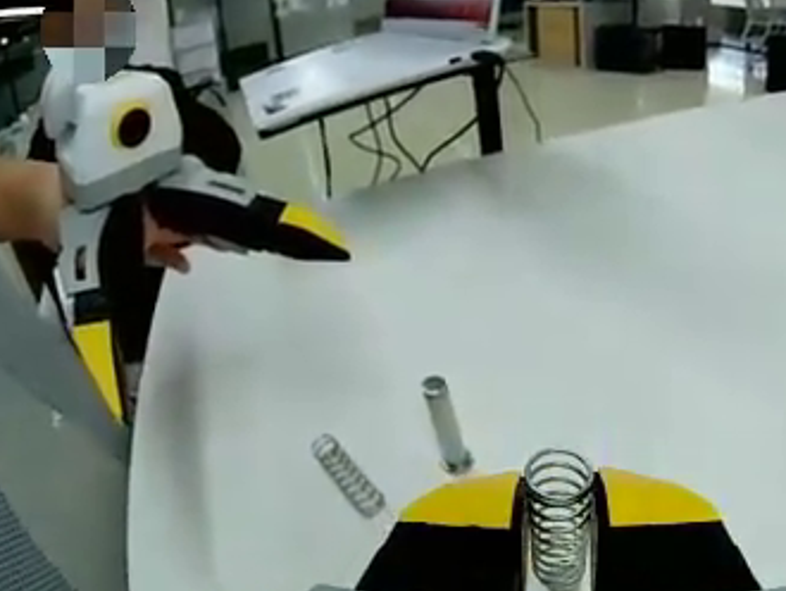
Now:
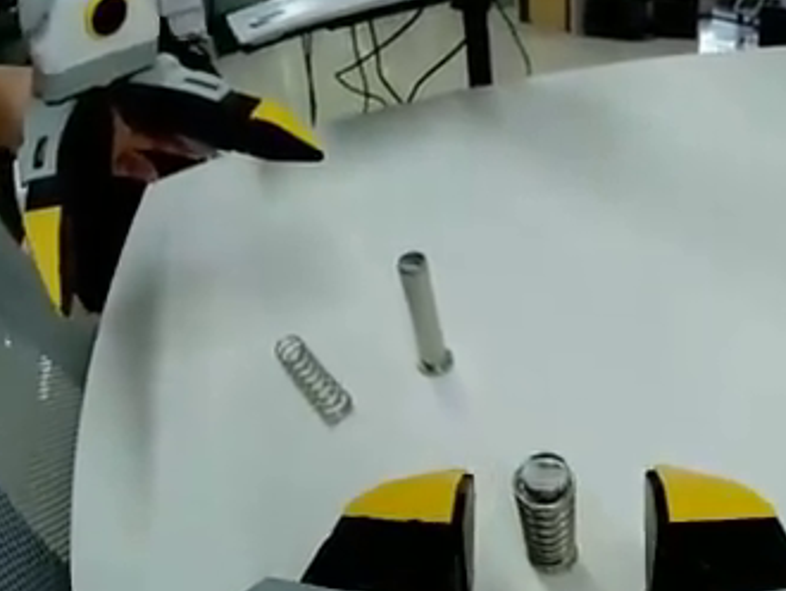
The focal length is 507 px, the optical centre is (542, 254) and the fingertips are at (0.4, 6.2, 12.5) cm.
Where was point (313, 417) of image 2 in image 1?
[350, 510]
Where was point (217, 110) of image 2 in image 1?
[246, 214]
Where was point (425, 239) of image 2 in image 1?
[444, 332]
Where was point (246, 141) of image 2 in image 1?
[275, 242]
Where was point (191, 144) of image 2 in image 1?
[222, 243]
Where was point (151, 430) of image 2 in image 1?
[203, 513]
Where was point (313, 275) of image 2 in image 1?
[342, 365]
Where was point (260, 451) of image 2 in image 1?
[306, 538]
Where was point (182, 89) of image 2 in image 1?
[209, 193]
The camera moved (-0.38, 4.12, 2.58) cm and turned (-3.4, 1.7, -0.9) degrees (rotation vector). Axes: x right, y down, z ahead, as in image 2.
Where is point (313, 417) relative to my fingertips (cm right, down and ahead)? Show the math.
Match in image 1: (350, 510)
Lens distortion: too large to triangulate
Estimated depth ≈ 19.6 cm
Right of the camera ≈ -10.0 cm
Down from the camera ≈ 7.1 cm
From the fingertips = (right, down, depth) - fingertips = (-10.0, 7.1, 19.6) - (0.4, 6.2, 12.5) = (-10.4, 0.9, 7.1) cm
If I closed now, would that point be between the fingertips? no
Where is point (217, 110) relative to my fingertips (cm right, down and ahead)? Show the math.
Match in image 1: (246, 214)
Lens distortion: too large to triangulate
Estimated depth ≈ 22.3 cm
Right of the camera ≈ -17.4 cm
Down from the camera ≈ -7.7 cm
From the fingertips = (right, down, depth) - fingertips = (-17.4, -7.7, 22.3) - (0.4, 6.2, 12.5) = (-17.8, -13.9, 9.8) cm
If I closed now, would that point be between the fingertips? no
